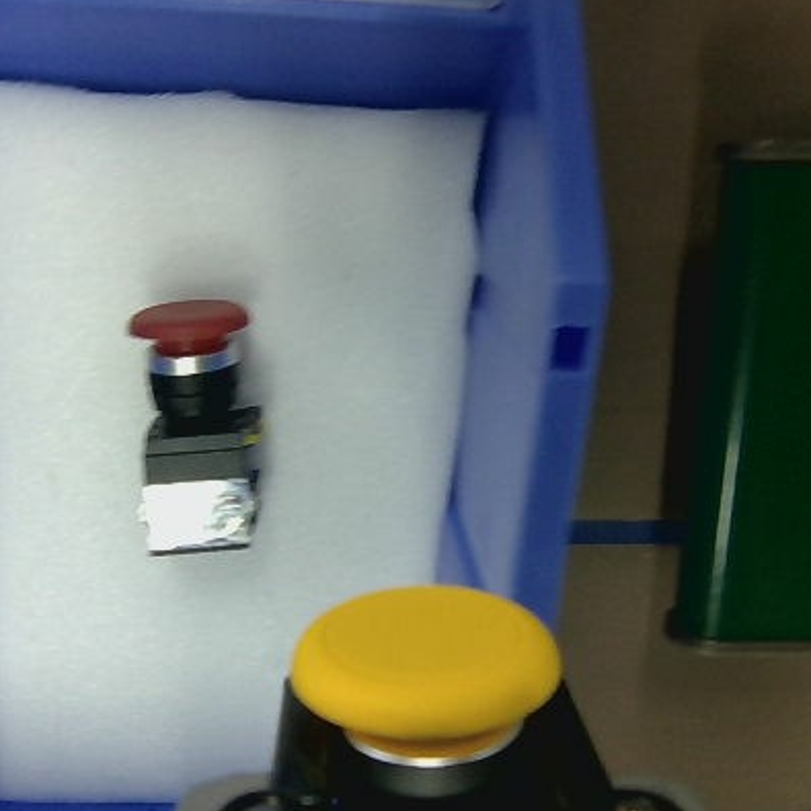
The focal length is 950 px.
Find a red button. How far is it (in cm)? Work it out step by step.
Position in the image: (183, 329)
Edges: (130, 328), (241, 328)
Size in pixels = 241 − 130 = 111 px
Real size ≈ 3.3 cm
Distance = focal length × real size ÷ size in pixels = 950 × 3.3 ÷ 111 = 28.2 cm
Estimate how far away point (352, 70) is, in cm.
29.1
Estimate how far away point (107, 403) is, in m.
0.33
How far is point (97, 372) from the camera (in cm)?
32.3
